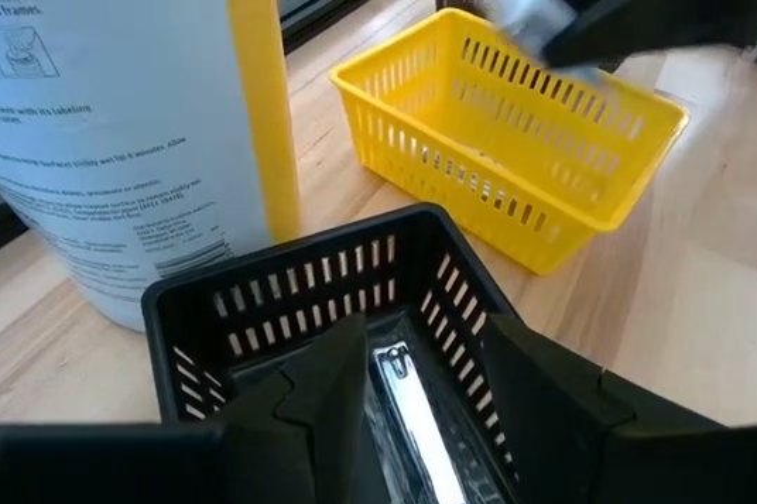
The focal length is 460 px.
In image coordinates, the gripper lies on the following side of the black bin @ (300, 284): right.
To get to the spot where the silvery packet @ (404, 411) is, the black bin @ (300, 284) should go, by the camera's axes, 4.0 cm right, 4.8 cm down and 0.3 cm back.
